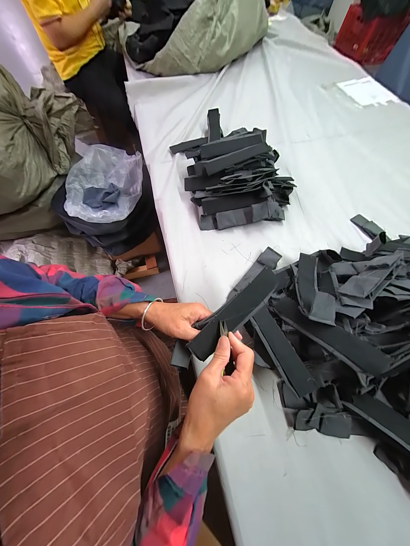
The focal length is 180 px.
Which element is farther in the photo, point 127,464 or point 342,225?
point 342,225

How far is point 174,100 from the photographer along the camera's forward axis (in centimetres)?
76.1

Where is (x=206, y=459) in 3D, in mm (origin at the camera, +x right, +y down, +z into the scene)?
(2, 209, 197)

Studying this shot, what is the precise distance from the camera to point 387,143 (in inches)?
26.63

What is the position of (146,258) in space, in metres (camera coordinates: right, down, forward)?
(-0.396, -0.098, 1.185)

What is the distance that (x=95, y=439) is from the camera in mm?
164

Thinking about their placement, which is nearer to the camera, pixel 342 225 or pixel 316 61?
pixel 342 225

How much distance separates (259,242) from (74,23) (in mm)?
1323

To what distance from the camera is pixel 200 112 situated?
711mm

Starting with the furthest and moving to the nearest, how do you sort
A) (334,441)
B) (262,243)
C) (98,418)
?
(262,243)
(334,441)
(98,418)

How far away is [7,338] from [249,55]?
1.489m

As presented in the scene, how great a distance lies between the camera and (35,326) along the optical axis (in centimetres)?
15.5

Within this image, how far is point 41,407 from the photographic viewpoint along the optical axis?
139mm

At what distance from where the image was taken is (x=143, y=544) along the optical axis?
0.580ft

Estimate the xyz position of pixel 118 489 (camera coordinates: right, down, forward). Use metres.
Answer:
(-0.079, 0.198, 0.160)

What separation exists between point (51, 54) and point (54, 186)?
2.189 feet

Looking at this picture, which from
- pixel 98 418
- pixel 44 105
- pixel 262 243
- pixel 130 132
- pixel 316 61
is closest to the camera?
pixel 98 418

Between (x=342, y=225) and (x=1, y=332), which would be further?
(x=342, y=225)

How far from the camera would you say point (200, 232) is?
19.85 inches

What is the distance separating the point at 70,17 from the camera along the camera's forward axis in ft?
2.603

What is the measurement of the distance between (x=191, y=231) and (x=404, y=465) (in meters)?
0.625

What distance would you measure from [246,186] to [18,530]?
0.571 meters

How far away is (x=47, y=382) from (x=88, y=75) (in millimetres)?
1412
